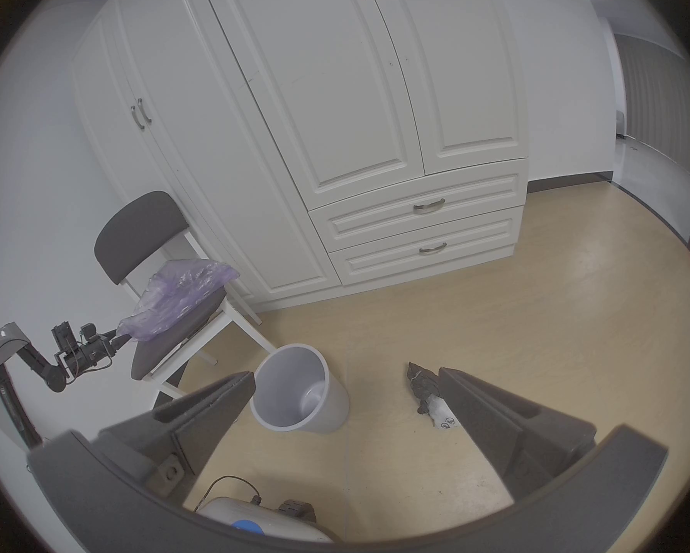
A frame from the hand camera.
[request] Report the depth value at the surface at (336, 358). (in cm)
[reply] Around 71.5 cm.
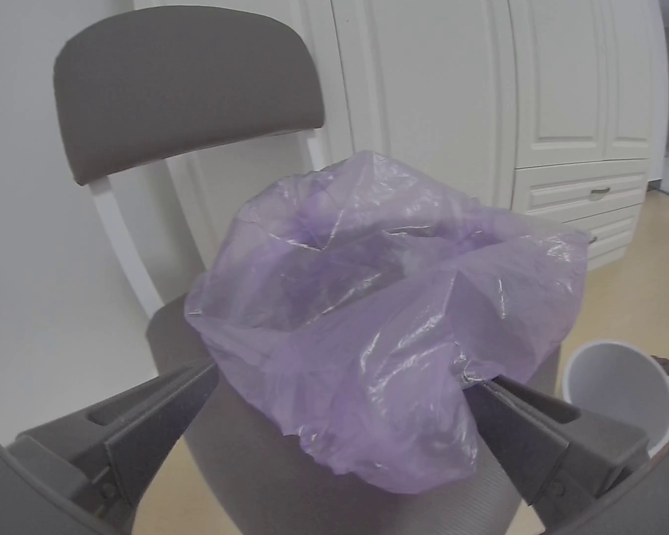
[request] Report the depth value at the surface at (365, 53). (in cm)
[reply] Around 37.5 cm.
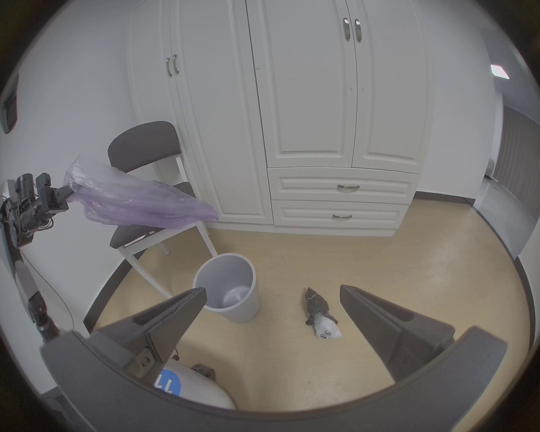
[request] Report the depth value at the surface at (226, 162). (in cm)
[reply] Around 70.6 cm.
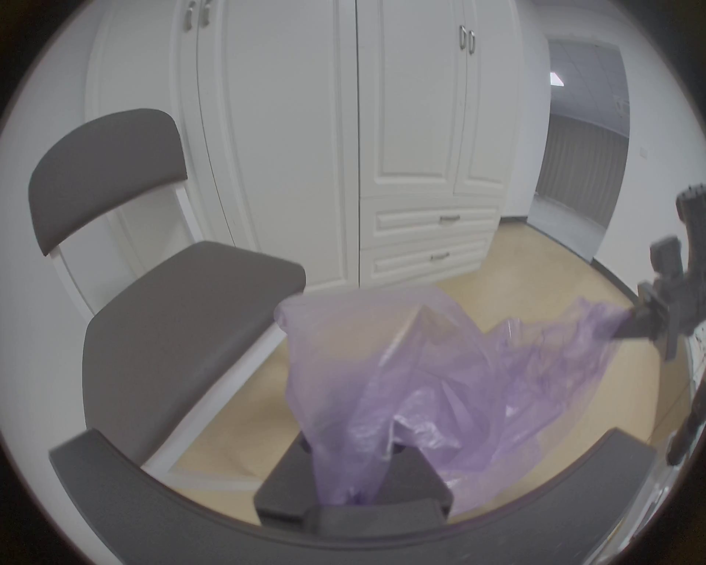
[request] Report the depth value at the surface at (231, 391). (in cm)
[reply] Around 20.3 cm.
